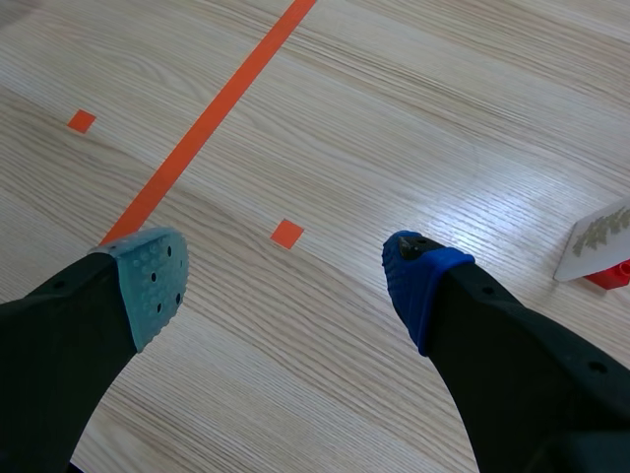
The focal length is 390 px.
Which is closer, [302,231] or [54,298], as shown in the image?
[54,298]

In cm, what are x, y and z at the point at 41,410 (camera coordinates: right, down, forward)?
(-5.5, 3.4, 7.4)

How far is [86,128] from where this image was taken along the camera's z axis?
344mm

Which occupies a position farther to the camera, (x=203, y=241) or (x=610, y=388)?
(x=203, y=241)

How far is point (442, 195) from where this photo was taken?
31.9 centimetres

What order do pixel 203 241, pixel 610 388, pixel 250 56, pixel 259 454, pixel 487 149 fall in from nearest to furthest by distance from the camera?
pixel 610 388 → pixel 259 454 → pixel 203 241 → pixel 487 149 → pixel 250 56

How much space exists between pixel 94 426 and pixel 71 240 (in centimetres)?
14.3

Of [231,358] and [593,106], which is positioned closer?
[231,358]

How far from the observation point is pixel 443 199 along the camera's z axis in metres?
0.318

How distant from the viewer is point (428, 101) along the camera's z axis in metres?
0.350

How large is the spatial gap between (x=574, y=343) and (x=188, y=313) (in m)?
0.266

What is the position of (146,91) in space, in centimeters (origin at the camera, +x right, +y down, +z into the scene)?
(-16.4, -13.4, 35.8)

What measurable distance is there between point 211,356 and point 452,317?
224 mm

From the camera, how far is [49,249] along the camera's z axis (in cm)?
30.7

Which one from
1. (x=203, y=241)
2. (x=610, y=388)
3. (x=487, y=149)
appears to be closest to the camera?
(x=610, y=388)

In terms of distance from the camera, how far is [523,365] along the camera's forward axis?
2.94 inches

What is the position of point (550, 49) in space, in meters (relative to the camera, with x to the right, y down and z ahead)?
(0.222, -0.179, 0.368)

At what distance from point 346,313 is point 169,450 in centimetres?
15.3

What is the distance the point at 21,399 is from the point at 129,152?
1.010 feet

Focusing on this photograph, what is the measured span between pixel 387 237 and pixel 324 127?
0.116m

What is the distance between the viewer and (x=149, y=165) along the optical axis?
33.2cm

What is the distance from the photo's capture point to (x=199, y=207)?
318mm

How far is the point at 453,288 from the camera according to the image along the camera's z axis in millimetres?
97
